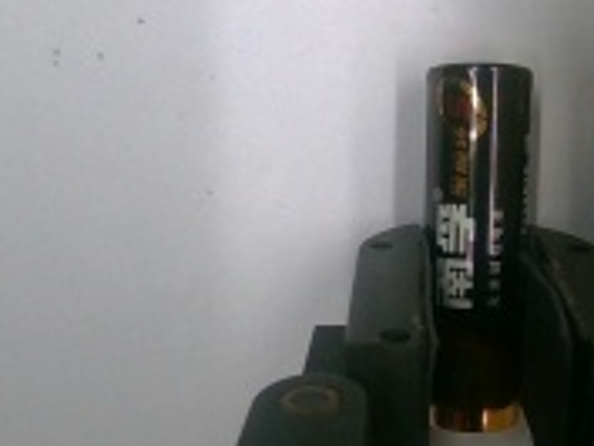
The camera is separated from the surface at (558, 280) by 7.7 centimeters.
The estimated depth of the surface at (229, 105) from the camera is 10.9 centimeters.
The real-world distance between the surface at (558, 280) and the surface at (286, 316) is approximately 4.5 centimeters.
